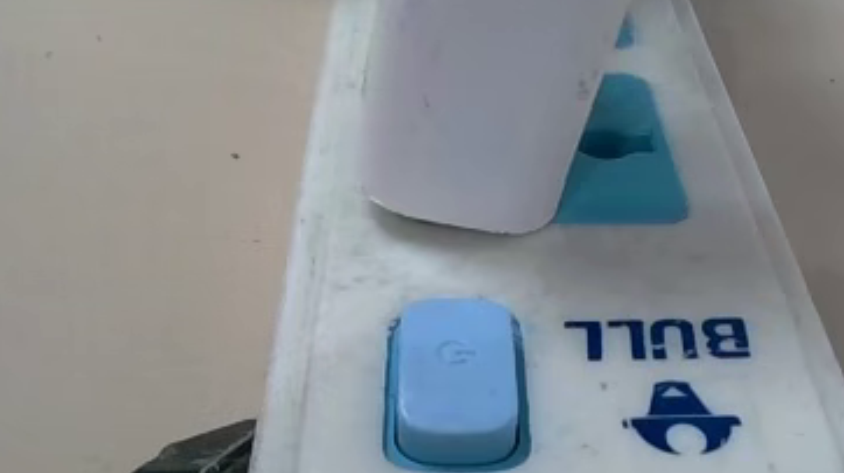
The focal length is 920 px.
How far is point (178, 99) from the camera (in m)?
0.160
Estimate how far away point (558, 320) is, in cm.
8.8
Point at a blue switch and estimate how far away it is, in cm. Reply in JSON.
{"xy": [453, 355], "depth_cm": 8.0}
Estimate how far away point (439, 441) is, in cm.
7.5
